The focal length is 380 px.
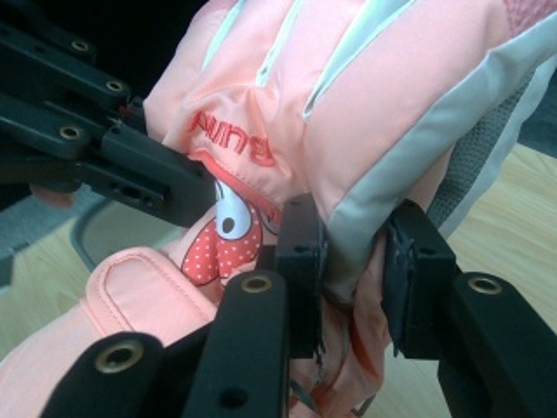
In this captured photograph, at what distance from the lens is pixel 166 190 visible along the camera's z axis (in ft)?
0.40

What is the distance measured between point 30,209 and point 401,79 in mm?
1787

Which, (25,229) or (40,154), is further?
(25,229)

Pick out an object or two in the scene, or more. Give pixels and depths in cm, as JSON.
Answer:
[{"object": "glove", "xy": [361, 105], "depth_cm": 7.9}]

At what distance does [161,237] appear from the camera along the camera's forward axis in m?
0.43

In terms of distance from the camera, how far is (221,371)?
0.166 ft

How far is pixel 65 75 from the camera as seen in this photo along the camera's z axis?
135mm

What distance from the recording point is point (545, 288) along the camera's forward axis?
0.31m

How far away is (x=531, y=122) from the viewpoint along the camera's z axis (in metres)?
1.25

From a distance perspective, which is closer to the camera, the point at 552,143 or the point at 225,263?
the point at 225,263

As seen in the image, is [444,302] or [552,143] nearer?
[444,302]

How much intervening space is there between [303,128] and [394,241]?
33 millimetres

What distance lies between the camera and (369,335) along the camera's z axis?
9.6 centimetres

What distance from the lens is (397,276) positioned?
8.1cm

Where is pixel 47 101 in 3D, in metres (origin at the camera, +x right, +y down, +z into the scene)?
(-0.081, -0.038, 0.140)

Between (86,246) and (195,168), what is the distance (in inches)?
11.26

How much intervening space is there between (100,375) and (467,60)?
0.08 metres

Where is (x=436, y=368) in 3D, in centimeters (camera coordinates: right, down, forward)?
(12.7, 12.8, 29.3)
